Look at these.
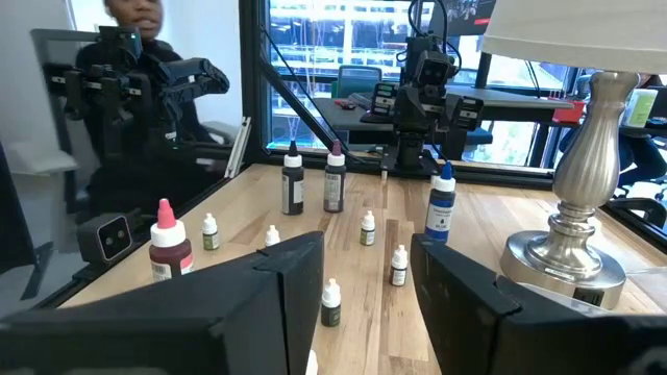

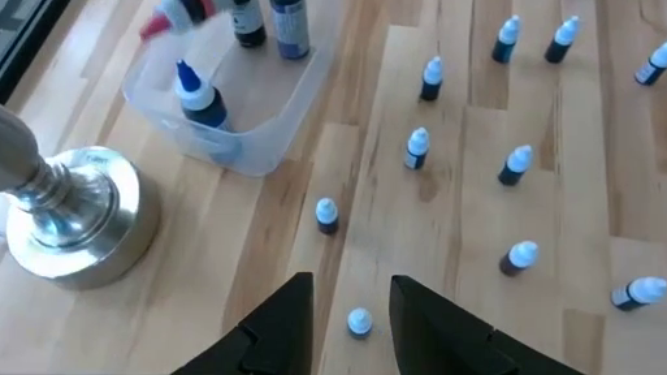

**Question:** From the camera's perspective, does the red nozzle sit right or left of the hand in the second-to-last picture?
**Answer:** Left.

